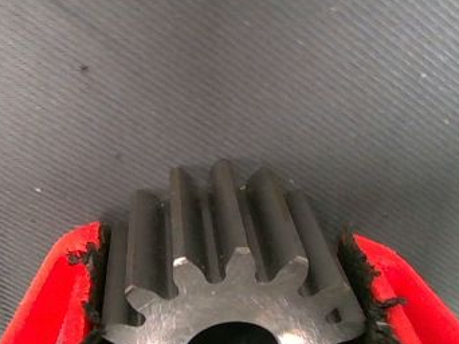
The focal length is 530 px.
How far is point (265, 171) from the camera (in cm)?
9.4
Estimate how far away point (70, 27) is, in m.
0.083
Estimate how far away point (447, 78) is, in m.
0.089
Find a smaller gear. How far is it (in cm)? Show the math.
Position in the image: (224, 336)
Opposite edges: (105, 294), (357, 305)
Size in pixels = √((357 − 105)² + (305 − 294)²) = 252 px
Physical size ≈ 3.7 cm
Distance from the camera = focal length × physical size ÷ size in pixels = 530 × 3.7 ÷ 252 = 7.8 cm
